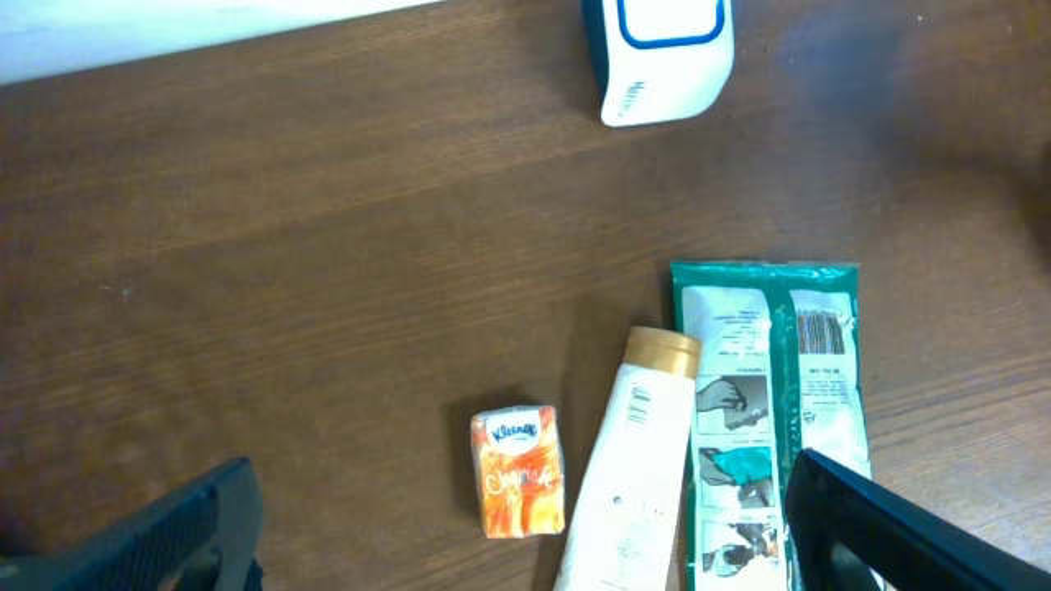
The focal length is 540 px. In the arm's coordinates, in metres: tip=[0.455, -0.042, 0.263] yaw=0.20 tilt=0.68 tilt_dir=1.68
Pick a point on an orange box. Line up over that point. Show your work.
Orange box: at (516, 444)
Spot straight below the gripper: (495, 434)
Gap right in the image ≈ 0.014 m
Gap up in the image ≈ -0.006 m
Image right, in the arm's axes = (cos(yaw), sin(yaw)) = (cos(0.20), sin(0.20)) = (0.980, 0.199)
Image up, in the arm's axes = (-sin(yaw), cos(yaw)) = (-0.199, 0.980)
Move = gap right × image right + gap up × image up = 0.014 × (0.980, 0.199) + (-0.006) × (-0.199, 0.980) = (0.015, -0.003) m
Target = tip + move = (0.455, -0.042) + (0.015, -0.003) = (0.470, -0.045) m
Distance to move = √(0.015² + (-0.003)²) = 0.015 m
Lined up before moving (within 0.02 m)? 0.015 < 0.02, so yes
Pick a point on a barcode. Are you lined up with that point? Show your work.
Barcode: at (818, 322)
Spot straight below the gripper: (495, 434)
Gap right in the image ≈ 0.229 m
Gap up in the image ≈ 0.077 m
Image right, in the arm's axes = (cos(yaw), sin(yaw)) = (cos(0.20), sin(0.20)) = (0.980, 0.199)
Image up, in the arm's axes = (-sin(yaw), cos(yaw)) = (-0.199, 0.980)
Move = gap right × image right + gap up × image up = 0.229 × (0.980, 0.199) + 0.077 × (-0.199, 0.980) = (0.209, 0.121) m
Target = tip + move = (0.455, -0.042) + (0.209, 0.121) = (0.664, 0.079) m
Distance to move = √(0.209² + 0.121²) = 0.241 m
Lined up (within 0.02 m)? 0.241 ≥ 0.02, so no
